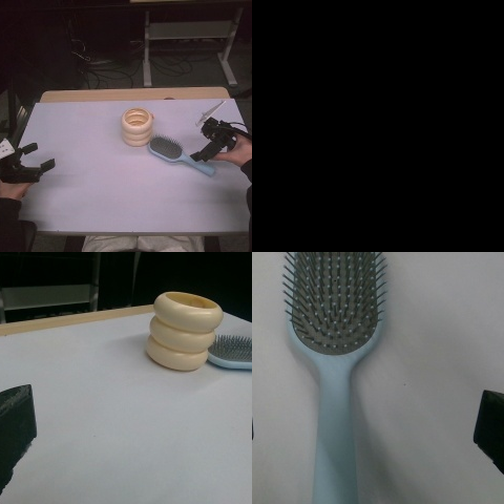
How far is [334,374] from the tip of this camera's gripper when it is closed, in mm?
51

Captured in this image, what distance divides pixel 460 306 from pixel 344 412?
126mm

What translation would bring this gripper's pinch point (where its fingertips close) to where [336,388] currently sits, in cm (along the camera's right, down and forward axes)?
(-1.9, 0.1, 4.4)

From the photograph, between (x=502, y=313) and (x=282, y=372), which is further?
(x=502, y=313)

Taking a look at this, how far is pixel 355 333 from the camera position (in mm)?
160

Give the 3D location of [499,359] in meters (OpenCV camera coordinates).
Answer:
(0.091, -0.014, 0.190)

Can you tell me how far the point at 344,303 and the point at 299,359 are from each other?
0.177ft

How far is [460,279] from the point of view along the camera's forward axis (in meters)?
0.201

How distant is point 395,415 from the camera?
17.1 centimetres

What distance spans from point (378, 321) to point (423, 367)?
49 millimetres

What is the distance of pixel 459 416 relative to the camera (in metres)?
0.177

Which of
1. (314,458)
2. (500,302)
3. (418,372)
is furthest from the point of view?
(500,302)

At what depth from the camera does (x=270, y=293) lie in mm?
176

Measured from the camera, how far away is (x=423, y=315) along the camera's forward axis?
190mm

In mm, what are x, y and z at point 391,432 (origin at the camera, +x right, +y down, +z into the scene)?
(9, 40, 168)

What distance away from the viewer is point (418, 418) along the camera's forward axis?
17.3 cm

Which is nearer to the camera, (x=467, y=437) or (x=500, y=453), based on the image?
(x=500, y=453)

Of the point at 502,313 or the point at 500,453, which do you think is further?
the point at 502,313

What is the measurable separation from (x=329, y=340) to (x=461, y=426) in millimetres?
113

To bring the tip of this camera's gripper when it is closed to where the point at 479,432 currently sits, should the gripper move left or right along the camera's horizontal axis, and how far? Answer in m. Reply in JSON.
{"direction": "right", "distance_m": 0.048}

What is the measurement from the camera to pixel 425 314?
191 millimetres

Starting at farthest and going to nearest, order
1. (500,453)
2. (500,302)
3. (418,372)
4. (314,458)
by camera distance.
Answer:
(500,302) > (418,372) > (314,458) > (500,453)

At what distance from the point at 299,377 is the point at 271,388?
23 millimetres

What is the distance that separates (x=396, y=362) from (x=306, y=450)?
0.305ft

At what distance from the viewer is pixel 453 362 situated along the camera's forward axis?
0.185 m

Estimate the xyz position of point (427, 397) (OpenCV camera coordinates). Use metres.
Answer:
(0.036, 0.014, 0.177)

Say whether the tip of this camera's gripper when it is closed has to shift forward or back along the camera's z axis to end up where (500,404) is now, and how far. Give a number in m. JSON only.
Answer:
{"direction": "back", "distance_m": 0.028}
